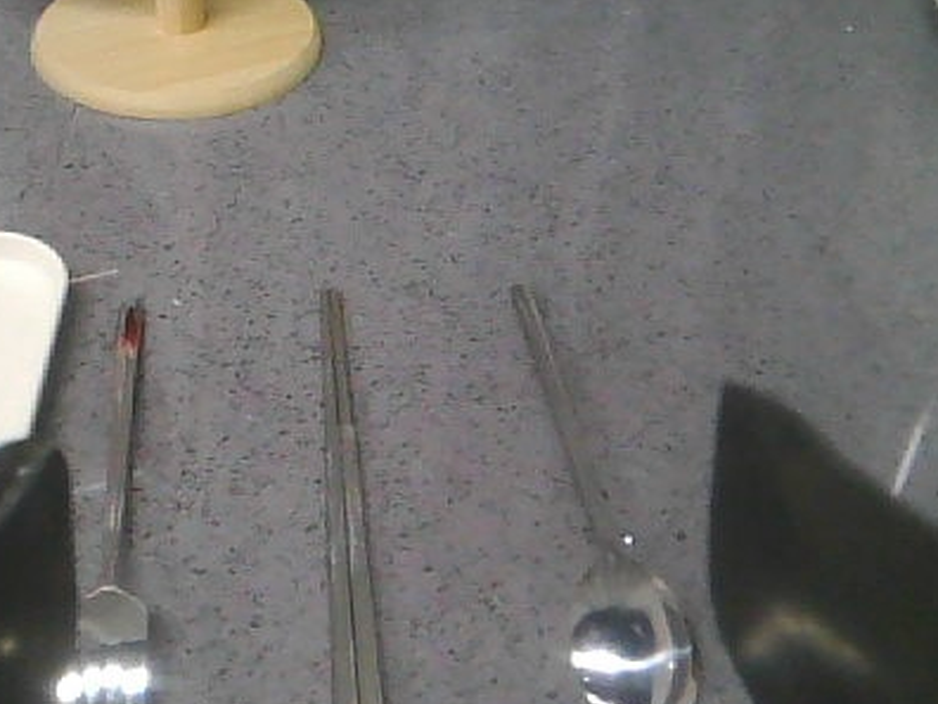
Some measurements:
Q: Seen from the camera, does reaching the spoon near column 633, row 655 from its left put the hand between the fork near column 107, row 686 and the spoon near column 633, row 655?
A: yes
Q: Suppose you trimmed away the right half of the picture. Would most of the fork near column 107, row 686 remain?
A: yes
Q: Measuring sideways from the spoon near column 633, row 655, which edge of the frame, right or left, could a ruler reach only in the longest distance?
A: left
